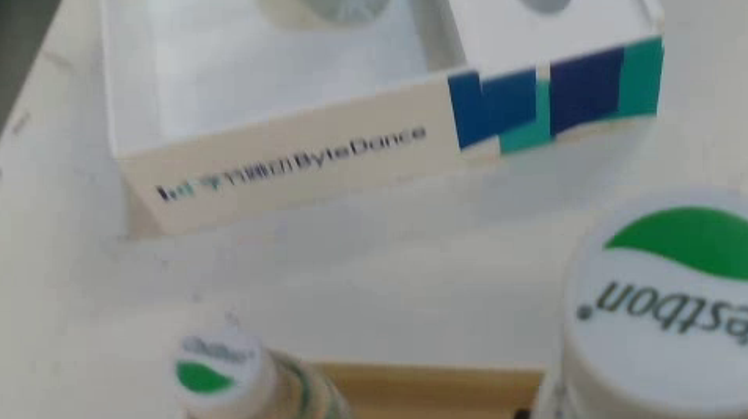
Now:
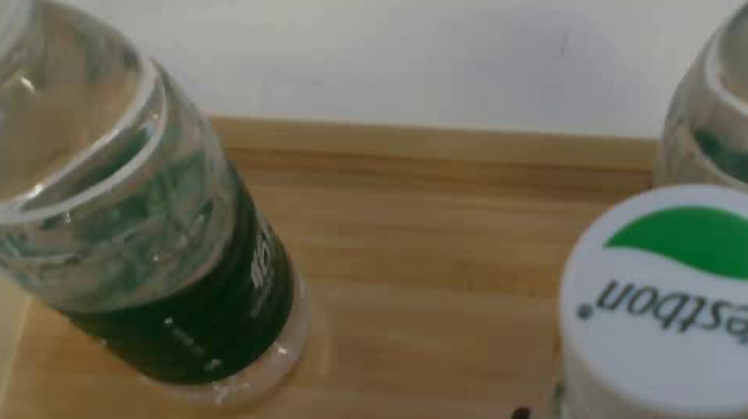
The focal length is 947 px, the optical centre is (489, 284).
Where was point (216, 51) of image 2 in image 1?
[317, 305]
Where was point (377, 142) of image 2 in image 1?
[436, 373]
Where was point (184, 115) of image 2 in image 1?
[339, 404]
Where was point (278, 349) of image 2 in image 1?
out of view
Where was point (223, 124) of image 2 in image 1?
[326, 362]
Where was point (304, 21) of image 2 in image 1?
[380, 281]
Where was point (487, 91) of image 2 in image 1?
[513, 333]
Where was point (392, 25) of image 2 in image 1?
[443, 284]
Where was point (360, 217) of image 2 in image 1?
out of view
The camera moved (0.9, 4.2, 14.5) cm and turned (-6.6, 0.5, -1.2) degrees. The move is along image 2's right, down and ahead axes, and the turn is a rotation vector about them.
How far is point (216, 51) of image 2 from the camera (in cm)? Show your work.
Same point in image 1: (317, 305)
Lens distortion: small
Without the rotation = (317, 305) rotated by (6.6, -0.5, 1.2) degrees = (308, 192)
Shift in y = 192 - 51 = 141 px
Pixels from centre = 192 - 284 = -92 px
Depth = (focal length × move down - pixels from centre × move ahead) / shift = (947 × 4.2 - (-92) × 14.5) / 141 = (3977.4 - (-1334)) / 141 = 5311.4 / 141 = 37.7 cm
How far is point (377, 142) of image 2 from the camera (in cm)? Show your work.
Same point in image 1: (436, 373)
Lens distortion: small
Without the rotation = (436, 373) rotated by (6.6, -0.5, 1.2) degrees = (427, 262)
Shift in y = 262 - 142 = 120 px
Pixels from centre = 262 - 284 = -22 px
Depth = (focal length × move down - pixels from centre × move ahead) / shift = (947 × 4.2 - (-22) × 14.5) / 120 = (3977.4 - (-319)) / 120 = 4296.4 / 120 = 35.8 cm
